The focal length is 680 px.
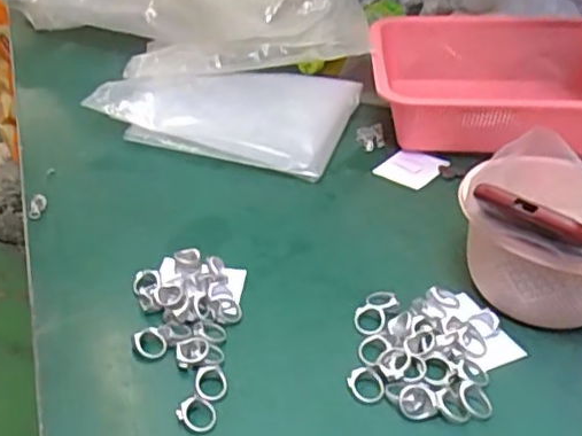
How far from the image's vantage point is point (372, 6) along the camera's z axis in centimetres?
100.9

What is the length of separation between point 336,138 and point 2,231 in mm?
1234

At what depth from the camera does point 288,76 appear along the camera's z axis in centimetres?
83.4

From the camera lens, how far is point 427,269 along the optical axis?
0.60 meters

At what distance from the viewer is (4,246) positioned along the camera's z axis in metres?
1.69

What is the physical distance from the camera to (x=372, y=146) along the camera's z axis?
77.6cm

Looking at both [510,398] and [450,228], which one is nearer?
[510,398]

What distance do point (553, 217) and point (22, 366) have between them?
1.18 metres

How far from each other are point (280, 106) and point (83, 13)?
1.153 feet

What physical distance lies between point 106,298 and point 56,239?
0.10m

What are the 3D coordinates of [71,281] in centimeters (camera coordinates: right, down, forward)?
(-18.1, 5.3, 54.6)

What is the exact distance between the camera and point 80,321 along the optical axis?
0.51 metres

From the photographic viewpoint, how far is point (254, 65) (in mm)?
800

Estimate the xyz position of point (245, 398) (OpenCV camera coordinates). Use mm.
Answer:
(-32, 124, 466)

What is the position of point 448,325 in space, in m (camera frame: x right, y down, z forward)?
(0.118, 0.081, 0.535)

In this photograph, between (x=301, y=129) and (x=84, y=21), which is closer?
(x=301, y=129)

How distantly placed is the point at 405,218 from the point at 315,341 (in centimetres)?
19.8

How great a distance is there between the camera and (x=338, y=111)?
77.2 centimetres

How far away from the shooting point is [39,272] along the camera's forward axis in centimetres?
55.5

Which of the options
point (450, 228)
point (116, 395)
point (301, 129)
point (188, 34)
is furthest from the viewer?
point (188, 34)

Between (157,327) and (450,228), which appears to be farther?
(450,228)

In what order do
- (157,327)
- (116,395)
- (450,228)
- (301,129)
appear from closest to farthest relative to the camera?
(116,395), (157,327), (450,228), (301,129)

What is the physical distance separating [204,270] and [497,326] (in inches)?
9.16
